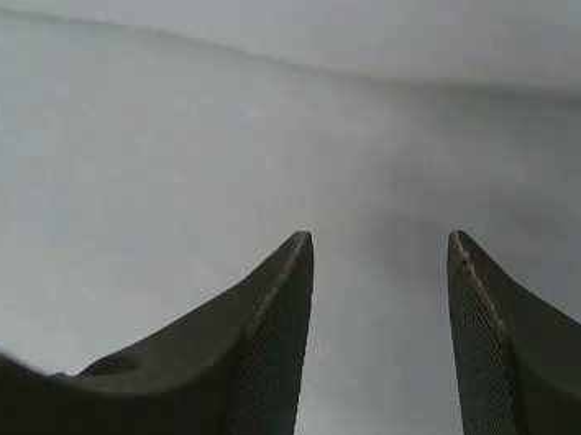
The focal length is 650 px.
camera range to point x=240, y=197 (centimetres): 21.6
